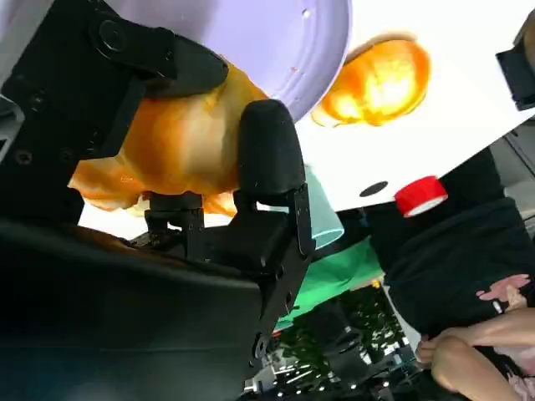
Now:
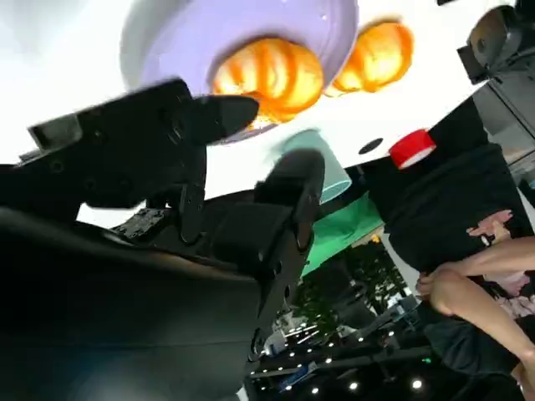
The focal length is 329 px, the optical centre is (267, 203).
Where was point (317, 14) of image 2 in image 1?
[303, 13]
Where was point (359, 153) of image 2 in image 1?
[360, 195]
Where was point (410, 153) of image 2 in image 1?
[418, 201]
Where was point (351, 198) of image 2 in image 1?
[350, 241]
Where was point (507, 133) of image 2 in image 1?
[522, 187]
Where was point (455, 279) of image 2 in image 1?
[461, 349]
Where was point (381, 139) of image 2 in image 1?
[386, 183]
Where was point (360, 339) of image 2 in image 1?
[353, 386]
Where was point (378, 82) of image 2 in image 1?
[383, 112]
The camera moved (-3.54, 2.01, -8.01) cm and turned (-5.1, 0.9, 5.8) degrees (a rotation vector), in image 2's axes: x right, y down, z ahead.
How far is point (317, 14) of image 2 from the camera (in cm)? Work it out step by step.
Match in image 1: (303, 13)
Lens distortion: small
Corrected for the turn = (303, 13) rotated by (5.1, -0.9, -5.8) degrees = (278, -31)
Shift in y = -31 - 14 = -45 px
Pixels from centre = -31 - 203 = -234 px
Depth = (focal length × move down - pixels from centre × move ahead) / shift = (329 × 2.01 - (-234) × (-8.01)) / (-45) = (661.29 - 1874.34) / (-45) = -1213.05 / (-45) = 27.0 cm
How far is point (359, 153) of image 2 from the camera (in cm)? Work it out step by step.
Match in image 1: (360, 195)
Lens distortion: small
Corrected for the turn = (360, 195) rotated by (5.1, -0.9, -5.8) degrees = (352, 157)
Shift in x = 352 - 359 = -7 px, too small to triangulate
Depth by eye ≈ 70.1 cm
